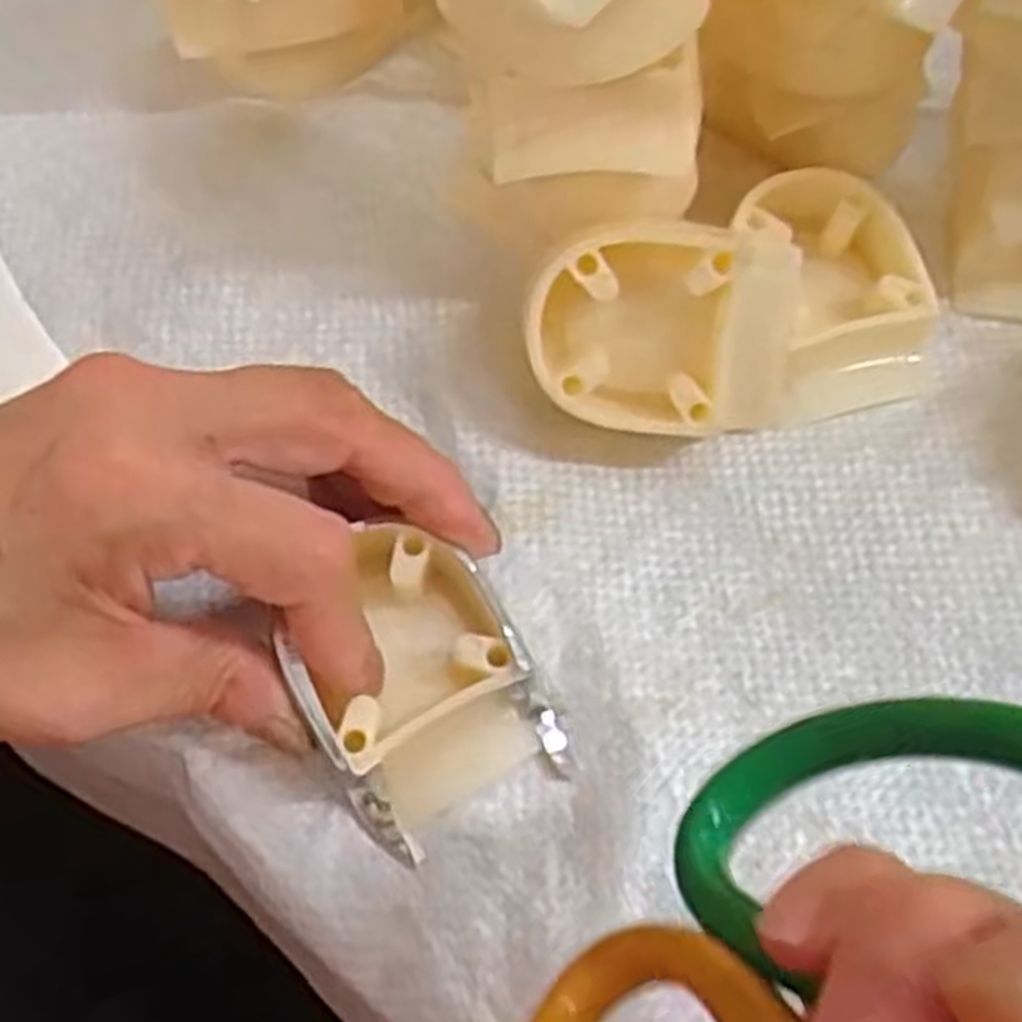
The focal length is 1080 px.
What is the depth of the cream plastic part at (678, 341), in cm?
25.8
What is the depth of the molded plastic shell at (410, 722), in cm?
23.1
